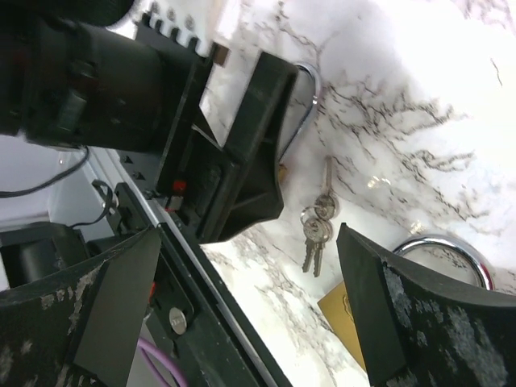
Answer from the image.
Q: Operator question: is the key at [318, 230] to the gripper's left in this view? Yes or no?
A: no
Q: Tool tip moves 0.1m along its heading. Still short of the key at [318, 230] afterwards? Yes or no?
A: no
